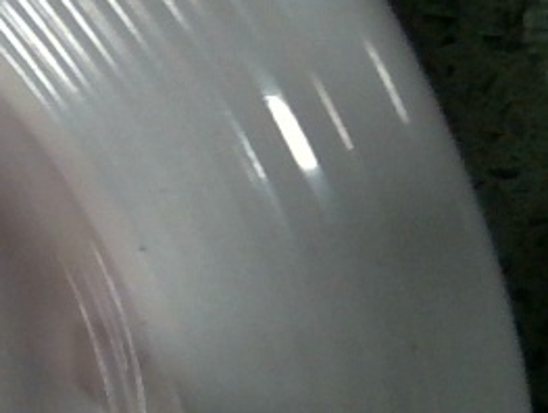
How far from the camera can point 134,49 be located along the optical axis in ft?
0.223

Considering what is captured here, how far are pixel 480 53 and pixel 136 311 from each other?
0.140 feet

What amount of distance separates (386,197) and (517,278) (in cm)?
3.2

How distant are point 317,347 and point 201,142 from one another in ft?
0.066

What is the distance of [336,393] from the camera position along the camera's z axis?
73 millimetres

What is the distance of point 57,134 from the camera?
0.237 feet

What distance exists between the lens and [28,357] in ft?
0.340

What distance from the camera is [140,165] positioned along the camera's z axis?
0.233ft

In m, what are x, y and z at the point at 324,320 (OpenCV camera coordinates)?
(0.004, 0.010, 0.071)

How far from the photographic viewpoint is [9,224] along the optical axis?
0.096m

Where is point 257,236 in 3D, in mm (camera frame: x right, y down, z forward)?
(-2, 3, 70)

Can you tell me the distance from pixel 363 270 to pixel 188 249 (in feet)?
0.050

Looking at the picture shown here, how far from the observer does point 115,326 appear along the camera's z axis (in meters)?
0.095

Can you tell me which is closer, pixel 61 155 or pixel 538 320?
pixel 61 155

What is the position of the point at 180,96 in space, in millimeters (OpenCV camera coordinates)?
(-8, -9, 68)

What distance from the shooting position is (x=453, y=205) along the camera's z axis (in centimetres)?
6.7

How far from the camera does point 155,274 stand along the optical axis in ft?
0.248

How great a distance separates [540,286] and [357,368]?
0.103 feet

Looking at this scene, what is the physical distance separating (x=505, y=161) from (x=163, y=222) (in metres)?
0.038
